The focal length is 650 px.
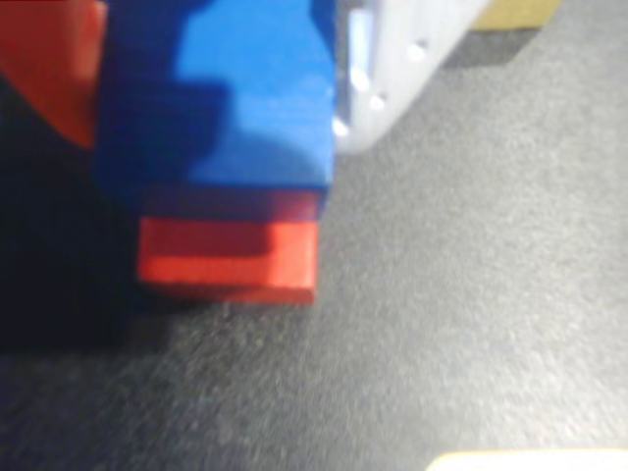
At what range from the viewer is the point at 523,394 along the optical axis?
0.072 meters

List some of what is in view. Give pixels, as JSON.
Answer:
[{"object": "red cube", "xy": [231, 259]}]
